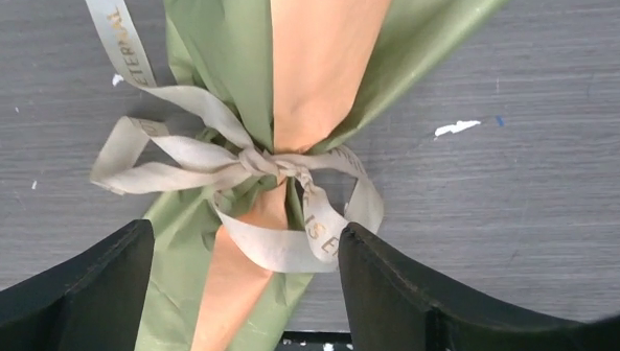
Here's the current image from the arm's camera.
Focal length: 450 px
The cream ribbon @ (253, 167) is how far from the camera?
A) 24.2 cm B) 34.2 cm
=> A
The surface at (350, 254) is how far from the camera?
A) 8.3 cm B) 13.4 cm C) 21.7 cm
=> B
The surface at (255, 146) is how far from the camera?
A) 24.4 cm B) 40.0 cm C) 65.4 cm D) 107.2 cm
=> A
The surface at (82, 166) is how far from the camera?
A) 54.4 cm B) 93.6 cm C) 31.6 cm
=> C
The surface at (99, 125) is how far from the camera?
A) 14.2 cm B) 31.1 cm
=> B
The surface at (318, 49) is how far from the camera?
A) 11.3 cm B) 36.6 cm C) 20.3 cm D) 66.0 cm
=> C
